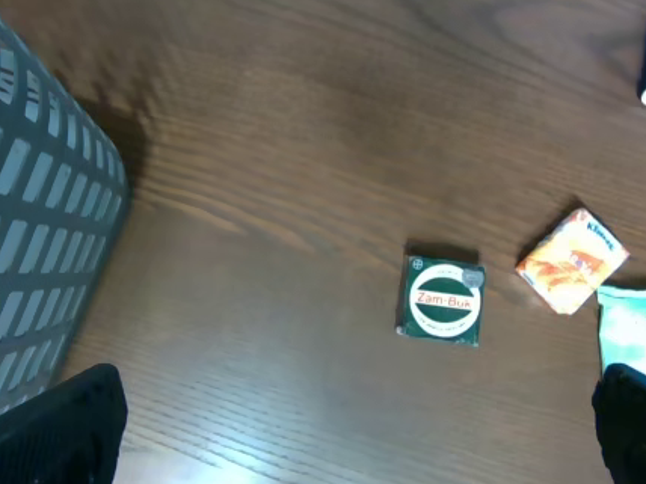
### How much jaw opening does the orange packet at 578,257 require, in mm?
74 mm

